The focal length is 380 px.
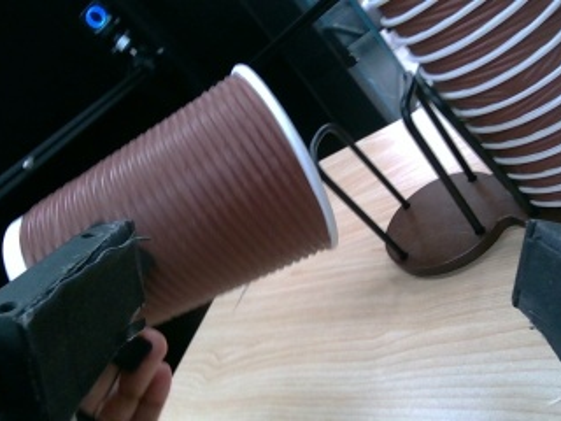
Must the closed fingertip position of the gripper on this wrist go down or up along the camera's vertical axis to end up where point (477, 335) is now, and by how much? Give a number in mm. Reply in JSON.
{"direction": "down", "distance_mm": 72}

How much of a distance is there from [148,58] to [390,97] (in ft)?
3.408

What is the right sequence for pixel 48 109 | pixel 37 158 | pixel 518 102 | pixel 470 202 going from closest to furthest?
pixel 518 102, pixel 470 202, pixel 37 158, pixel 48 109

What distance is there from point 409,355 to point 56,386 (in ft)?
0.819

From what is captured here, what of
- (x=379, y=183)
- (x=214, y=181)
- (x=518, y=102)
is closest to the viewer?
(x=214, y=181)

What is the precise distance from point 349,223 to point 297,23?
951 millimetres

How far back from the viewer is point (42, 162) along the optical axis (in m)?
1.068

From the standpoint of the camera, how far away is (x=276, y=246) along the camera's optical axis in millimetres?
147

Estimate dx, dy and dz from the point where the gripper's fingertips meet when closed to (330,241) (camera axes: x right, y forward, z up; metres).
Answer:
(0.007, 0.045, -0.004)

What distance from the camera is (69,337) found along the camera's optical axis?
0.215ft

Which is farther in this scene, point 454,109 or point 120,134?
point 120,134

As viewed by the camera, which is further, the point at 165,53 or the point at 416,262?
the point at 165,53

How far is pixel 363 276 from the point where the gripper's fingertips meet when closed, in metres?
0.263

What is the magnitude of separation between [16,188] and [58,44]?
21.57 inches

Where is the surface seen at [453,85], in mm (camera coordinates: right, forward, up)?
(98, 212, 71)

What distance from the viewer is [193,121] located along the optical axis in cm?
14.3

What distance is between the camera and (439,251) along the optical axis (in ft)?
0.965

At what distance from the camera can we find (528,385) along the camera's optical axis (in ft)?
0.648

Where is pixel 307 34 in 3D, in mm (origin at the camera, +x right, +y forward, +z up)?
(102, 1399, 651)

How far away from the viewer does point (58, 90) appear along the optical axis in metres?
1.272

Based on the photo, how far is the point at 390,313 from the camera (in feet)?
0.997

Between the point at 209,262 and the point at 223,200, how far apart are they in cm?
2.4

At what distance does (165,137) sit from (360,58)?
64.24 inches

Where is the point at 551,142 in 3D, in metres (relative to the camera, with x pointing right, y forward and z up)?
(0.154, 0.209, 0.038)

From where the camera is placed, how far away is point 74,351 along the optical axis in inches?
2.63

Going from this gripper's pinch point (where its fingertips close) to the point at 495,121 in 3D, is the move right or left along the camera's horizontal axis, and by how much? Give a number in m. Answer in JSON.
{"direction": "right", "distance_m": 0.111}

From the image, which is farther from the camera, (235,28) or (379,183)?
(235,28)
